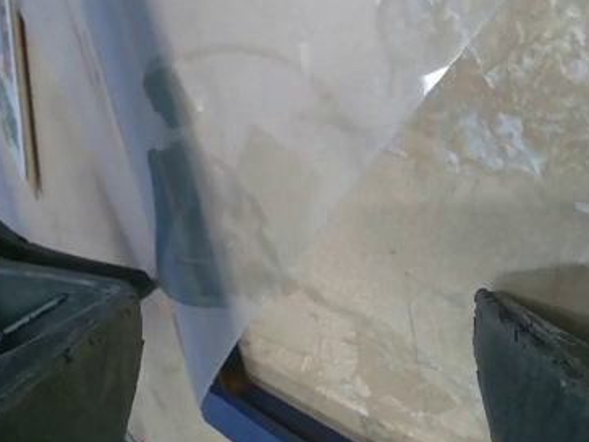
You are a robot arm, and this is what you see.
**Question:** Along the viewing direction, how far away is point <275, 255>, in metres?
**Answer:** 0.236 m

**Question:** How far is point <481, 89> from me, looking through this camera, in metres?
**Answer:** 0.133 m

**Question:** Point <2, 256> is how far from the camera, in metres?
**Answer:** 0.366 m

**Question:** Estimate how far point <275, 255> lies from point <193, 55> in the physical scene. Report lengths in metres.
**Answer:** 0.076 m

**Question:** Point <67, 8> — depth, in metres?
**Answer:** 0.367 m

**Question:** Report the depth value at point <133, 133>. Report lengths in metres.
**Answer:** 0.331 m

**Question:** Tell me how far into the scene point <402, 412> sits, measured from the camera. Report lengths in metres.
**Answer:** 0.197 m

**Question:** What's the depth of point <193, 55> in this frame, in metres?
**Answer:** 0.245 m

